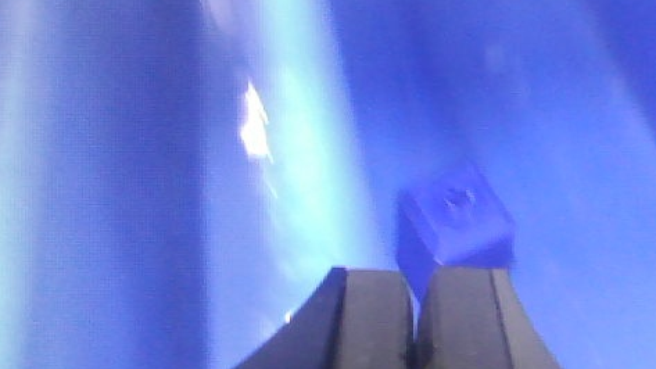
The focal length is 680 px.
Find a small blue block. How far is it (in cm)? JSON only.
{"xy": [452, 218], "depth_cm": 32.6}
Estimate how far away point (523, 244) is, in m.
0.408
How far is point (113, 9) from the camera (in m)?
0.361
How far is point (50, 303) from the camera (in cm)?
22.3
